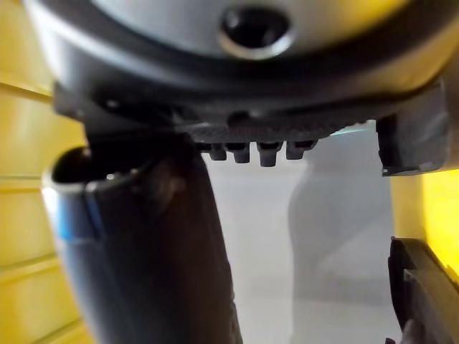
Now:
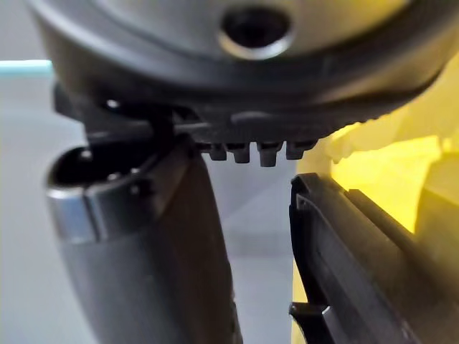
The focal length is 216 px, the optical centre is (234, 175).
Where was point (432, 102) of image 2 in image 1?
out of view
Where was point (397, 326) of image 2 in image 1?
out of view
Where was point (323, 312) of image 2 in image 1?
out of view
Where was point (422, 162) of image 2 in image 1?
out of view
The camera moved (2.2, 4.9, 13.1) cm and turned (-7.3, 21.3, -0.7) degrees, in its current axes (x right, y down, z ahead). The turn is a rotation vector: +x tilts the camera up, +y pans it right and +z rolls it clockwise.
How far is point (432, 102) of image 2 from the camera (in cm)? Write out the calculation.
Match in image 1: out of view, so can't triangulate
Depth ≈ 9.1 cm
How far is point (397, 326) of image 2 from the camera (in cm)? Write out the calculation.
Match in image 1: out of view, so can't triangulate
Depth ≈ 7.5 cm
